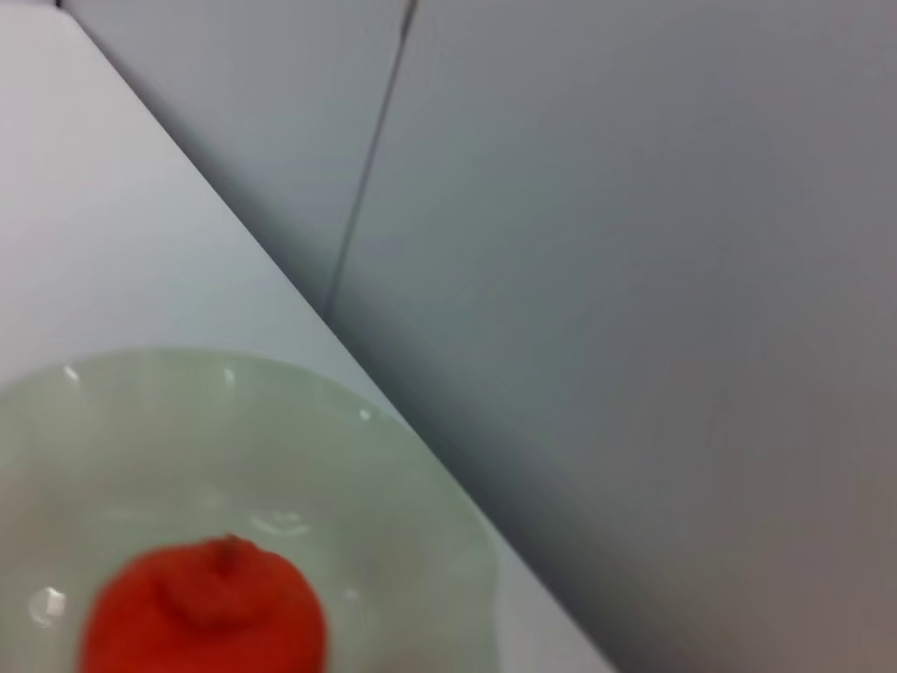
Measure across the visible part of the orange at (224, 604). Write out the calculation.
Actual span ≈ 7.6 cm
Edges: (94, 604), (320, 604)
Span in the image = 320 - 94 = 226 px
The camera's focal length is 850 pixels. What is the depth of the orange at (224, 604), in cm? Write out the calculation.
Depth = focal length · actual span / span in the image = 850 · 7.6 / 226 = 28.6 cm
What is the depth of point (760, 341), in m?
0.340
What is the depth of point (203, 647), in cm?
27.6
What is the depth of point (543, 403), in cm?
43.4
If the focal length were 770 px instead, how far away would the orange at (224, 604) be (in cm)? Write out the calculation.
Depth = focal length · actual span / span in the image = 770 · 7.6 / 226 = 25.9 cm
